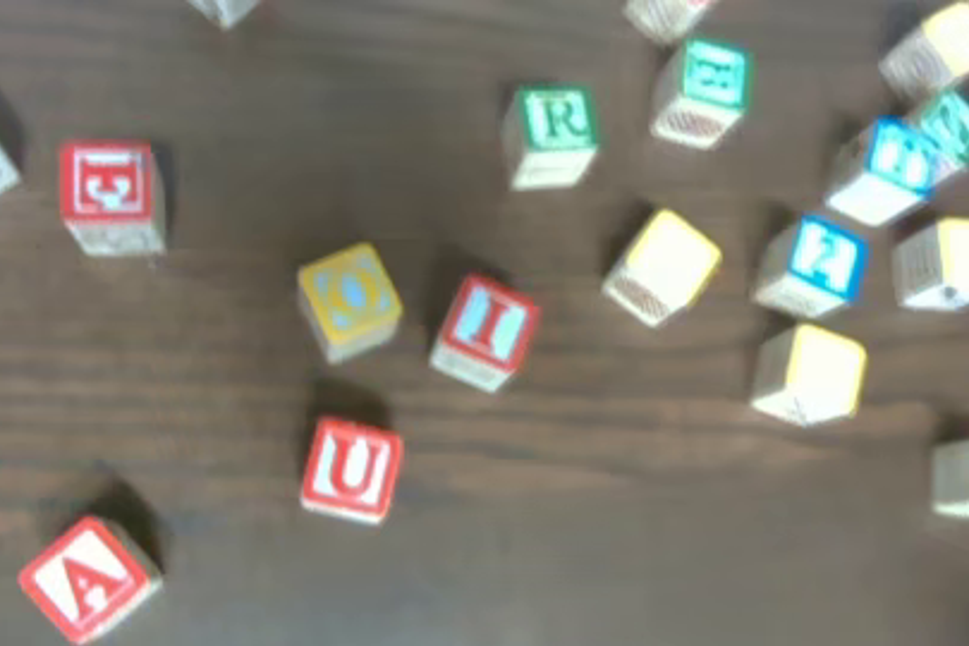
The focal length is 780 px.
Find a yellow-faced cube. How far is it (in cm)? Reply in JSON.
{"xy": [352, 309], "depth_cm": 28.0}
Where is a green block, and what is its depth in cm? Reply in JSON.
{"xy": [556, 106], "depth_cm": 31.1}
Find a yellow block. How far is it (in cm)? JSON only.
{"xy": [673, 254], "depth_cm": 30.9}
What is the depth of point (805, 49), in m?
0.380
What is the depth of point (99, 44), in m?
0.311
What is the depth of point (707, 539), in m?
0.324
